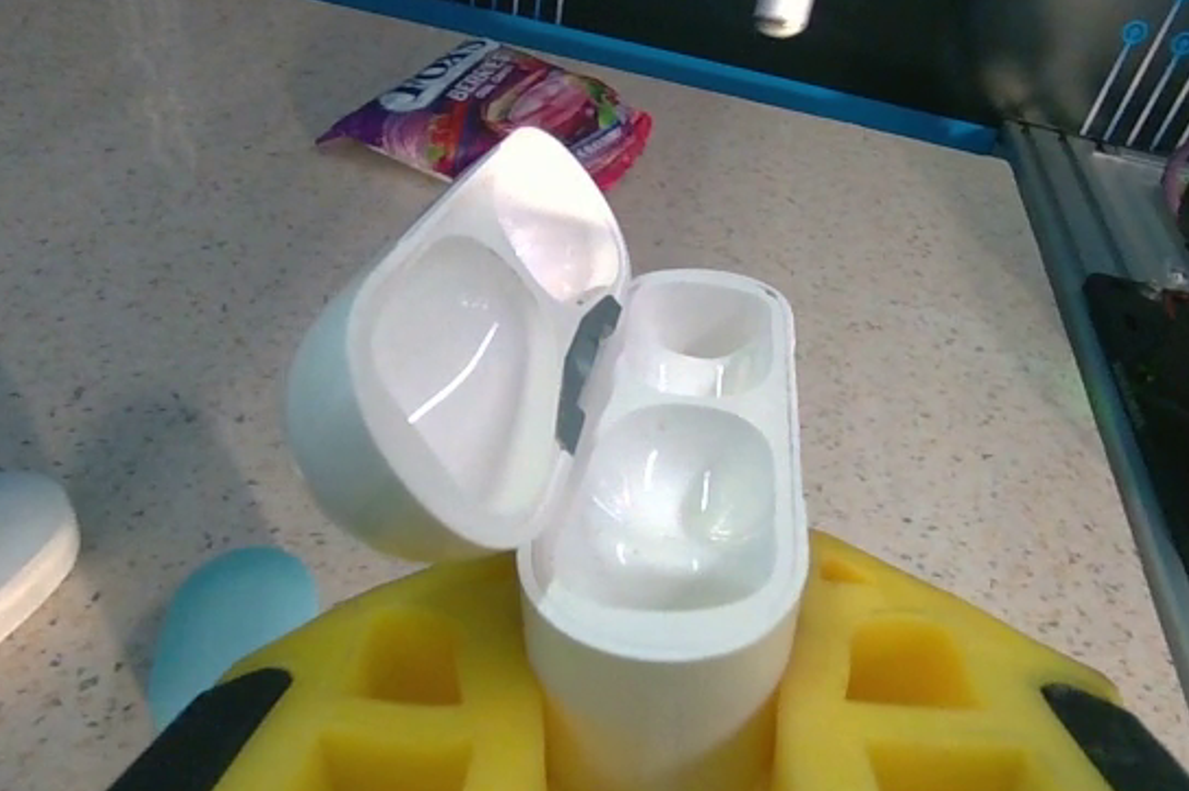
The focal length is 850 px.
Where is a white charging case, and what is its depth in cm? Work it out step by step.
Location: (499, 392)
Edge pixels: (393, 247), (792, 637)
Apparent size = sqrt((792 - 393)^2 + (637 - 247)^2) = 558 px
True size: about 4.0 cm
Distance = focal length * true size / apparent size = 850 * 4.0 / 558 = 6.1 cm
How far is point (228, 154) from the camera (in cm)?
46.0
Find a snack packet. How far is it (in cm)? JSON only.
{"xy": [436, 123], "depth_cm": 45.8}
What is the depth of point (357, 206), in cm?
44.2
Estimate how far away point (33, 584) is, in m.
0.244
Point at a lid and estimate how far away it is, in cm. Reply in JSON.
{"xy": [436, 381], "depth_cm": 6.0}
